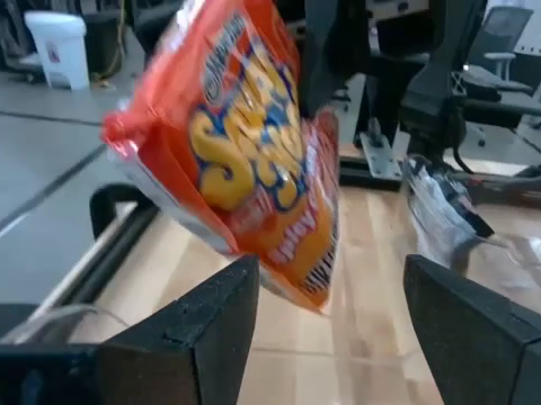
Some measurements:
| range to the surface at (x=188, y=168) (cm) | 10.6 |
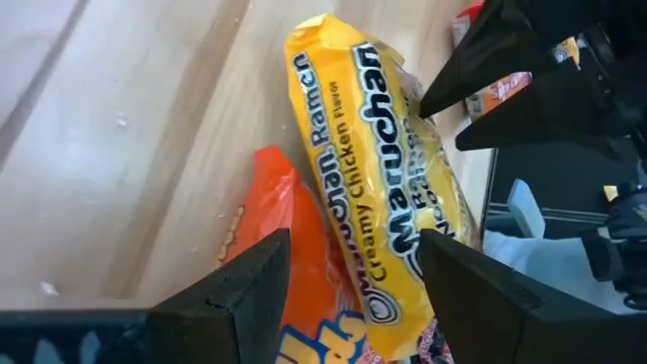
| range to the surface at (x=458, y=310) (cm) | 8.1 |
